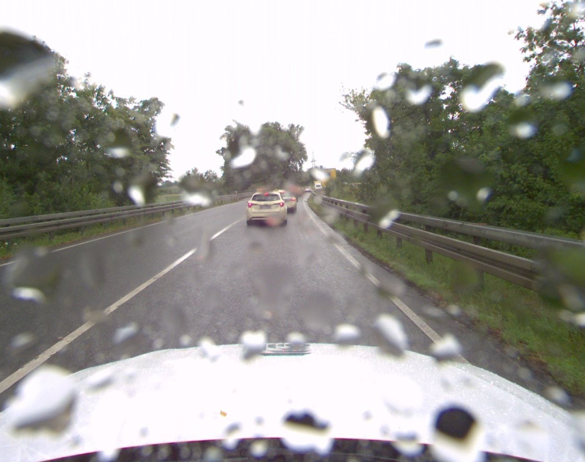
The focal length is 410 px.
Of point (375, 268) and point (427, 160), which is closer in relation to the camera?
point (375, 268)

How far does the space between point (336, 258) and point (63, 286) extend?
5.35 meters

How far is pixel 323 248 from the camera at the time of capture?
10855mm

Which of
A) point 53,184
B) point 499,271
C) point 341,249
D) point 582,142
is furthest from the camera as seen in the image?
point 53,184

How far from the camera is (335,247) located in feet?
35.5

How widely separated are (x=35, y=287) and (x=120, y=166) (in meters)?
21.5

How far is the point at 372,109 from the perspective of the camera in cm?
2252

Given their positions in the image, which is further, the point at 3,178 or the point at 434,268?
the point at 3,178

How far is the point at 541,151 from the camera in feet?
23.2

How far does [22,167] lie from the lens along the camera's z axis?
16.0 m

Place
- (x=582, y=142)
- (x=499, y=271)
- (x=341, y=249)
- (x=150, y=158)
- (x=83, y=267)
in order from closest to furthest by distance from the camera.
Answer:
1. (x=499, y=271)
2. (x=582, y=142)
3. (x=83, y=267)
4. (x=341, y=249)
5. (x=150, y=158)

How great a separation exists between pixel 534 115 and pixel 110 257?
9414 millimetres

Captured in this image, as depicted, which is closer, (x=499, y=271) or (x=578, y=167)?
(x=499, y=271)

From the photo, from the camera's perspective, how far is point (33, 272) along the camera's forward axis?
312 inches

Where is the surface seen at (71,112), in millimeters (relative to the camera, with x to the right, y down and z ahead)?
(-9586, -5044, 16855)

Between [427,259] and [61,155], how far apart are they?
53.1ft

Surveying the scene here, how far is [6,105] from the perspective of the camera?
47.8 feet

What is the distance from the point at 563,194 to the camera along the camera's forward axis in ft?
21.3

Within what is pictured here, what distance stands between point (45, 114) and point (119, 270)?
11.2 metres

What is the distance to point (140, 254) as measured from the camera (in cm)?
996

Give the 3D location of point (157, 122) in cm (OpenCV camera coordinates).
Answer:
(-1003, -797, 2936)

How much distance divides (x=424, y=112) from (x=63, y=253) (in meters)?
16.2

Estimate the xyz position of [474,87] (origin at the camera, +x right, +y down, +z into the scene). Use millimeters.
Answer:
(7016, -5514, 15839)
